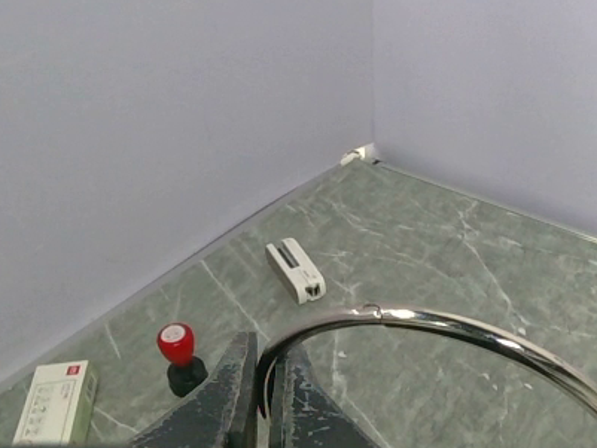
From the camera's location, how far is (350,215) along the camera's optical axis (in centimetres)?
82.2

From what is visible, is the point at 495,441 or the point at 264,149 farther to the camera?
the point at 264,149

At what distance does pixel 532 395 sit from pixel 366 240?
0.298 meters

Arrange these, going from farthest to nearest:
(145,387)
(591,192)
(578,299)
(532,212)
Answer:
(532,212) → (591,192) → (578,299) → (145,387)

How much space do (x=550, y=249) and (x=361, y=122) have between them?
37.3 centimetres

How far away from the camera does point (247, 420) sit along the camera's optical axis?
88mm

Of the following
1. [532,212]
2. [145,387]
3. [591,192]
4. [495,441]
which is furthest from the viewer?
[532,212]

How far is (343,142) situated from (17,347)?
56.2cm

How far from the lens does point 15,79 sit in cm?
55.4

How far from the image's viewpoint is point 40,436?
1.694ft

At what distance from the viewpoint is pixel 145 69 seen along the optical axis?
65.0cm

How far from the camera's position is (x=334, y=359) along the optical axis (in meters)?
0.605

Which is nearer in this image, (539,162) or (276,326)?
(276,326)

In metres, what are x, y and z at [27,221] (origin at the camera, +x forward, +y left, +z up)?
(0.608, 0.282, 0.003)

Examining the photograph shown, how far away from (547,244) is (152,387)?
1.656 ft

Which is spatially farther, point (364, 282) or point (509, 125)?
point (509, 125)

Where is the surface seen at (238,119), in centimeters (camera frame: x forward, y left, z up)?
(77.2, 7.7, 13.4)

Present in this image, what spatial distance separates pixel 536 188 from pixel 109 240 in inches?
22.66

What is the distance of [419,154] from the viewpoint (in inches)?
36.88

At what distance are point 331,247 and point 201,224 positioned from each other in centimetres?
17.8

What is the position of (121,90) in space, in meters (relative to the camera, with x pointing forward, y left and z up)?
(0.637, 0.189, 0.142)

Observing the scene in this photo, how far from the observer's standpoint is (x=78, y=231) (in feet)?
2.154

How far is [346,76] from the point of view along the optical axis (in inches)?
35.22
